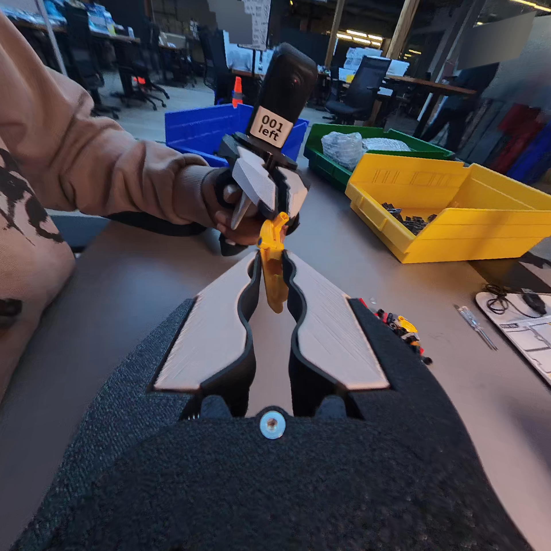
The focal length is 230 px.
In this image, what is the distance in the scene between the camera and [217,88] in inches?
100.96

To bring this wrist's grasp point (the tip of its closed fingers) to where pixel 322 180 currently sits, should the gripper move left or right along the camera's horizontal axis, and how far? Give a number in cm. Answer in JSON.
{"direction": "right", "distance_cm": 11.9}

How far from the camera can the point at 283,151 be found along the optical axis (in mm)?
515

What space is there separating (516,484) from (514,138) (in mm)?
5492

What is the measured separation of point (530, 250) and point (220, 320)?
0.688 meters

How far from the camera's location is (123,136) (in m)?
0.302

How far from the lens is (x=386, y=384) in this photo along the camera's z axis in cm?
6.4

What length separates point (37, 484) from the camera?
0.453 feet

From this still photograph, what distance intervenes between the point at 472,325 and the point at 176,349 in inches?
13.74

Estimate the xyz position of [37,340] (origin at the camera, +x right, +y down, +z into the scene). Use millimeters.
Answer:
(-205, 56, 199)

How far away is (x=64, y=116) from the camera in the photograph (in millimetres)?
261

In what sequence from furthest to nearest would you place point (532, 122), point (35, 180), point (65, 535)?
point (532, 122) > point (35, 180) > point (65, 535)

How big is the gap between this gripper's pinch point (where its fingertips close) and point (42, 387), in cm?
20.2

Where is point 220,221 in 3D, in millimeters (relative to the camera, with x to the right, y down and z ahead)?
(-62, -60, 258)

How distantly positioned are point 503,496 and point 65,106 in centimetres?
54.1

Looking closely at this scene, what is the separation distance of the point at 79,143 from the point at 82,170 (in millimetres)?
29

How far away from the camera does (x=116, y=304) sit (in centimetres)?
23.6

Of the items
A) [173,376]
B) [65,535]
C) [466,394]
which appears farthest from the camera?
[466,394]

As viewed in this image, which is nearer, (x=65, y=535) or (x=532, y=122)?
(x=65, y=535)

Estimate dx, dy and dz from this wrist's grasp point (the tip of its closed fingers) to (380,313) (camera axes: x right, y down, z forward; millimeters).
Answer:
(124, 59, 119)

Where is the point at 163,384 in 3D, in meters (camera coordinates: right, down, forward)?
(-0.031, 0.030, 0.064)

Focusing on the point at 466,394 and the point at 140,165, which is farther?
the point at 140,165

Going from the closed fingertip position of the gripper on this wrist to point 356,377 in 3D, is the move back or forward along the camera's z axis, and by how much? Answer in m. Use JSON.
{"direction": "back", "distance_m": 0.087}

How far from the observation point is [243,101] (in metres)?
2.340

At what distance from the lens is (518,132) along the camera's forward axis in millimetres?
3574

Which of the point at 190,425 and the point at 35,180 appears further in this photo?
the point at 35,180

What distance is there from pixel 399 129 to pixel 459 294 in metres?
5.370
